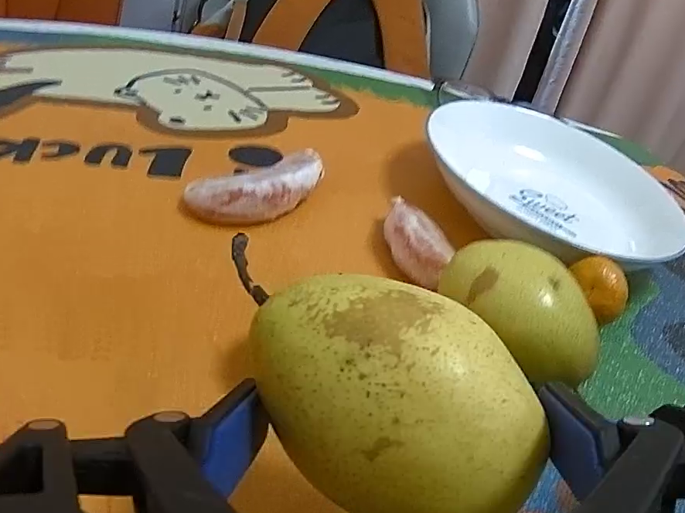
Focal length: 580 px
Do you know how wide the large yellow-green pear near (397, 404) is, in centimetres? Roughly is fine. about 7 cm
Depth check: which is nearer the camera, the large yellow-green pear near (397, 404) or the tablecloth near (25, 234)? the large yellow-green pear
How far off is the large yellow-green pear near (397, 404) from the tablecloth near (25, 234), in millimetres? about 237 mm
